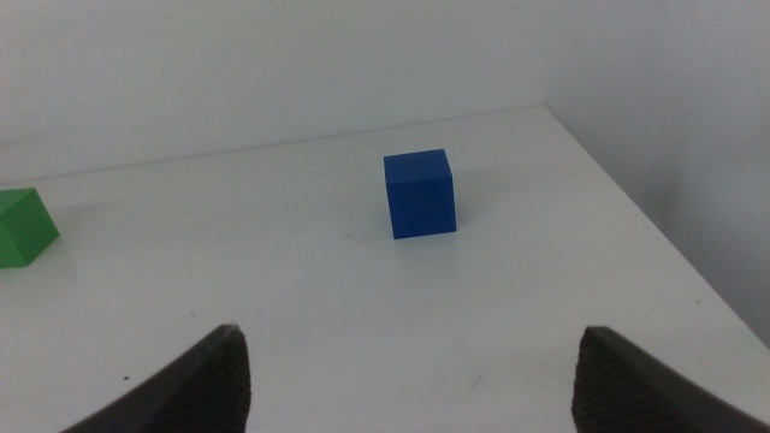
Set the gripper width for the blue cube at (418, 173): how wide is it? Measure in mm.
~50 millimetres

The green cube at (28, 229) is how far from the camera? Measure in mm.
~472 millimetres

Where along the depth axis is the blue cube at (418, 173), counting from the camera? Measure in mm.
~418 millimetres

